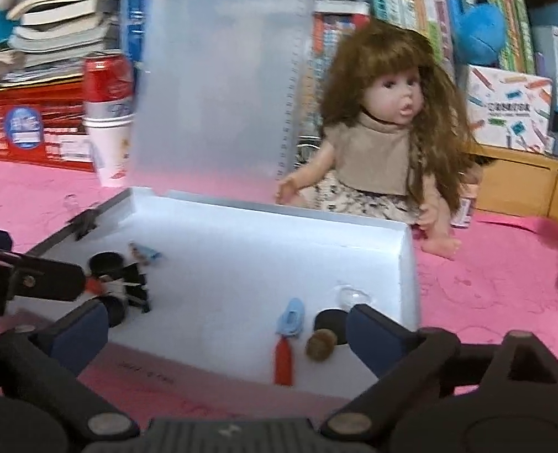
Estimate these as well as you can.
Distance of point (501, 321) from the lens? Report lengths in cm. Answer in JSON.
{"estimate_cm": 30}
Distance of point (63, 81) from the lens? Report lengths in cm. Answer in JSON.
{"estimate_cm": 51}
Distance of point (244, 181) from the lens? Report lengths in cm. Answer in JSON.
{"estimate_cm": 48}
